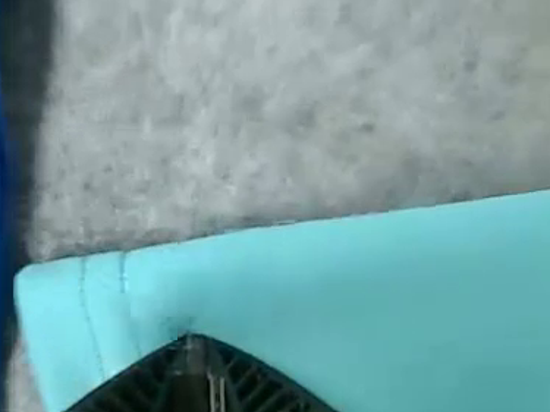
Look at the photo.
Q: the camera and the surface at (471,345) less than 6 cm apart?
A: no
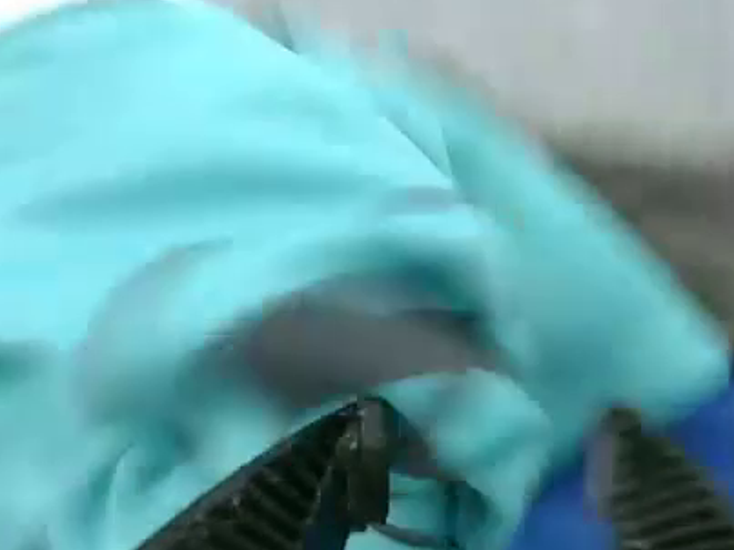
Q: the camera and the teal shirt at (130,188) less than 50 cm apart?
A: yes
